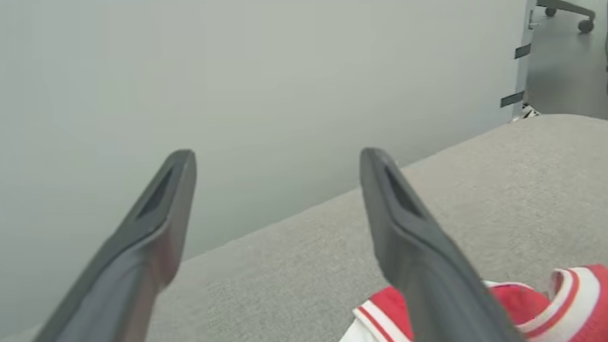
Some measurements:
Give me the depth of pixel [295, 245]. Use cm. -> ~40.9 cm
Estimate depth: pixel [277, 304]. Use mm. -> ~340 mm
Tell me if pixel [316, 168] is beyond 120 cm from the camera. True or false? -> false
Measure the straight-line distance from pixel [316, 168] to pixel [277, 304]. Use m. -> ~0.363 m
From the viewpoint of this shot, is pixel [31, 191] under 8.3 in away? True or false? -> false
